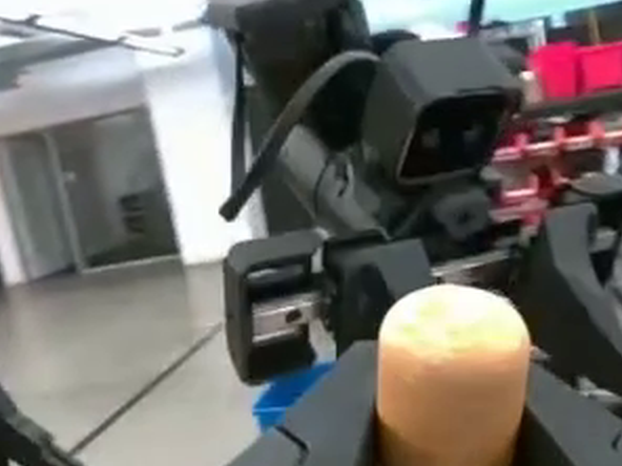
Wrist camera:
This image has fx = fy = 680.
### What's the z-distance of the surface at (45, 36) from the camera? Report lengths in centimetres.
561.5

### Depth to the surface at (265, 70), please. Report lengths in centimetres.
29.4

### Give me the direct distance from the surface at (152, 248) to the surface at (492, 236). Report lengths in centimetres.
582.2

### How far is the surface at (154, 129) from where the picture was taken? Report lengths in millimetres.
5788

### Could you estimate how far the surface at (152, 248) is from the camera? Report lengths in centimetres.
591.8

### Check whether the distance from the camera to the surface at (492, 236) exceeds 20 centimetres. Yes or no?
Yes

